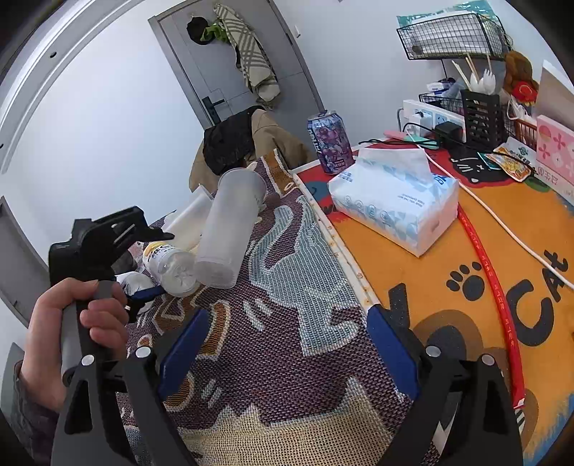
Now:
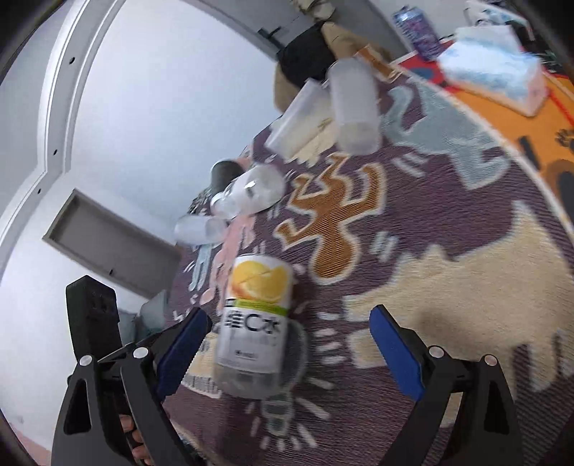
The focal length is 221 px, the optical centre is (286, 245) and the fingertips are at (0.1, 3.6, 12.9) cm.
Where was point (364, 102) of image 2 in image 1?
[236, 228]
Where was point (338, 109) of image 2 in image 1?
[204, 239]
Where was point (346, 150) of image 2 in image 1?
[204, 281]
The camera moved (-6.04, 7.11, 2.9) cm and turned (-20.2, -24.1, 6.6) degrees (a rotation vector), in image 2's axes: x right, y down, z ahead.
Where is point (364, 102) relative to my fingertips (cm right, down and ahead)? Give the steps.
Same point in image 1: (236, 228)
Lens distortion: too large to triangulate
Depth ≈ 21.7 cm
Right of the camera ≈ 9.5 cm
Down from the camera ≈ -17.6 cm
From the fingertips = (right, down, depth) - fingertips = (9.5, -17.6, 21.7) - (0.1, 3.6, 12.9) = (9.4, -21.2, 8.8) cm
Would closing now pinch that exact spot? no
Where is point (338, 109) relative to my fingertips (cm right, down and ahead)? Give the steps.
Same point in image 1: (204, 239)
Lens distortion: too large to triangulate
Depth ≈ 24.0 cm
Right of the camera ≈ 6.6 cm
Down from the camera ≈ -17.5 cm
From the fingertips = (right, down, depth) - fingertips = (6.6, -17.5, 24.0) - (0.1, 3.6, 12.9) = (6.5, -21.1, 11.1) cm
Would closing now pinch that exact spot? no
